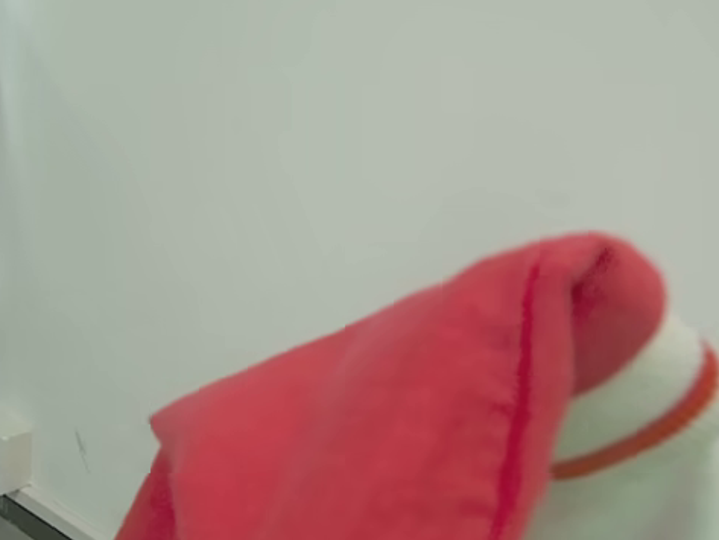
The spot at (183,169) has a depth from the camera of 79.5 centimetres.
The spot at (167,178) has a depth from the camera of 80.8 centimetres.
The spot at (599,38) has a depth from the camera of 57.1 centimetres.
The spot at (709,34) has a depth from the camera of 53.3 centimetres.
